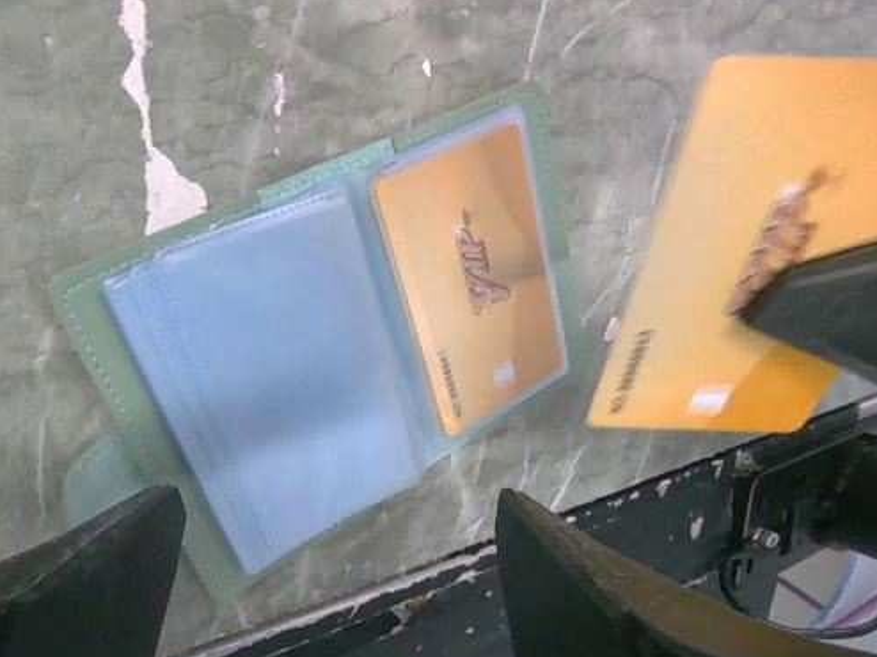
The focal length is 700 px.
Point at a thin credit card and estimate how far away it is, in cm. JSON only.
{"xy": [458, 208], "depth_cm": 20.8}
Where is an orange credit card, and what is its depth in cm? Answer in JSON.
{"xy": [805, 160], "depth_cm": 12.3}
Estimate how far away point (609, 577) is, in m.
0.095
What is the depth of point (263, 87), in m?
0.179
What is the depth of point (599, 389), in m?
0.163
